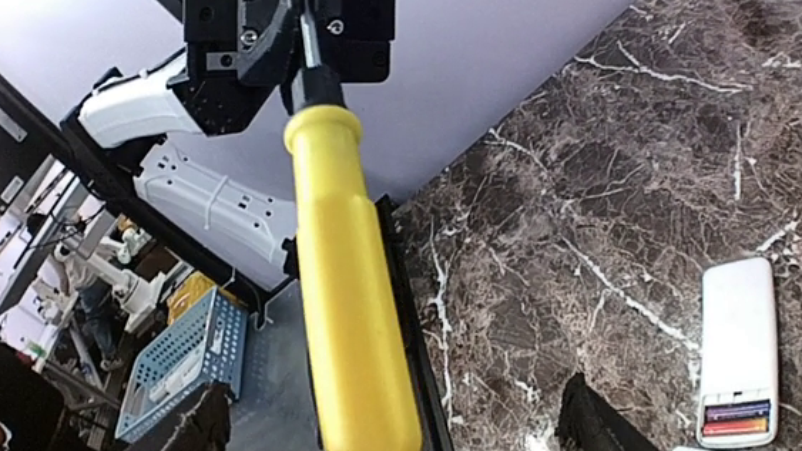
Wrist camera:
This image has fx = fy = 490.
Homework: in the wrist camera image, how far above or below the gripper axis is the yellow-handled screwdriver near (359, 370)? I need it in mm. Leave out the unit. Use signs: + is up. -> 22
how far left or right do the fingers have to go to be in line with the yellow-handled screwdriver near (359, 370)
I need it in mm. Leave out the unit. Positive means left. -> 6
